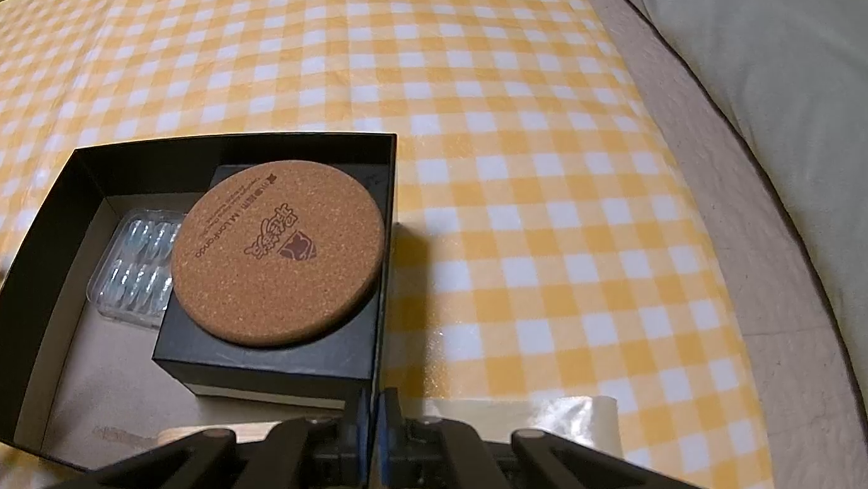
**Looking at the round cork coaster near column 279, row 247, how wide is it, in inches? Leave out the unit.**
3.7

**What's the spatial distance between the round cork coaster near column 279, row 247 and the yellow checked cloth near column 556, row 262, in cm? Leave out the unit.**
15.5

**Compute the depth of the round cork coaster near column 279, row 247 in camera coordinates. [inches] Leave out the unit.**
7.8

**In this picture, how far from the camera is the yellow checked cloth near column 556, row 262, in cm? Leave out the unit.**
25.5

